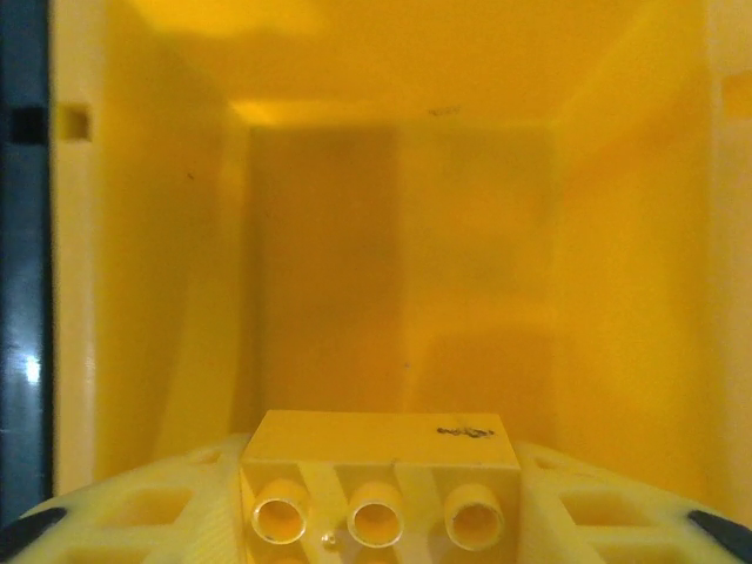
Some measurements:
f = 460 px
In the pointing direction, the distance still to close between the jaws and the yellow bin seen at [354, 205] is 0.079 m.
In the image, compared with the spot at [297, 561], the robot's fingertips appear higher.
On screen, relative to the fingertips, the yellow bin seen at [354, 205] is higher.
